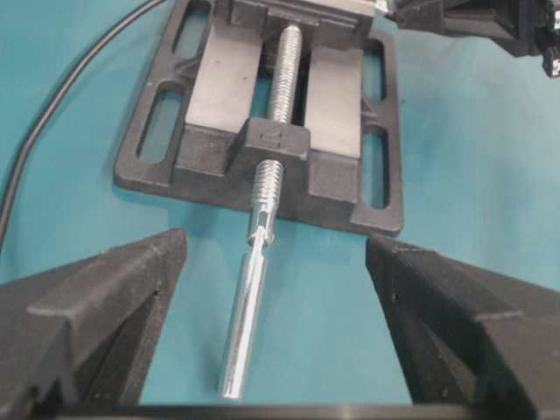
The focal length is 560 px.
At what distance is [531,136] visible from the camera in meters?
0.405

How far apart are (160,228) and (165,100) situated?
97 mm

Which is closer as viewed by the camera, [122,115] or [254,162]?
[254,162]

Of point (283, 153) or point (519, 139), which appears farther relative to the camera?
point (519, 139)

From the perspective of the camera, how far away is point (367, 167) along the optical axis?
0.354m

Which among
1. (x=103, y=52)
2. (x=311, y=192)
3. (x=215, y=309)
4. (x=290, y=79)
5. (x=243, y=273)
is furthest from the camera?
(x=103, y=52)

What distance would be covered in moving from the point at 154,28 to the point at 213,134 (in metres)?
0.129

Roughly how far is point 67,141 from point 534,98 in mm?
345

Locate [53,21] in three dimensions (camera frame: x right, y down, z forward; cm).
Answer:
(-14.5, -12.4, 37.2)

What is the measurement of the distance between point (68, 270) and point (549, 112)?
418mm

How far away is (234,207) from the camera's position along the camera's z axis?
1.011ft

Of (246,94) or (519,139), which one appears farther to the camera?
(519,139)

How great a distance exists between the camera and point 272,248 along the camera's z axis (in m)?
0.299

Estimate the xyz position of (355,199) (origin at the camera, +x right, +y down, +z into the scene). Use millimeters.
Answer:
(46, -4, 299)

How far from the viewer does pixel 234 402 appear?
25.0 centimetres

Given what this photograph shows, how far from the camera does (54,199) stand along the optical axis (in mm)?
292

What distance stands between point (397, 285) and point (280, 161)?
0.511 ft

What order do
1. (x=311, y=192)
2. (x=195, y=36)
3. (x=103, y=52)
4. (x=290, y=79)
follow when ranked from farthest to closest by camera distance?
(x=195, y=36)
(x=103, y=52)
(x=290, y=79)
(x=311, y=192)

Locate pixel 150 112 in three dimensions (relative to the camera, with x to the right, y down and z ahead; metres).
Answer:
(-0.071, -0.056, 0.331)

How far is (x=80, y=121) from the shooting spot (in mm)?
326

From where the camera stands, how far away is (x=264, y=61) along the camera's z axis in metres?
0.366

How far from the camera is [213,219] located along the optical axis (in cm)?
30.4

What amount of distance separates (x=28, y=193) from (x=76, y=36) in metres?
0.131
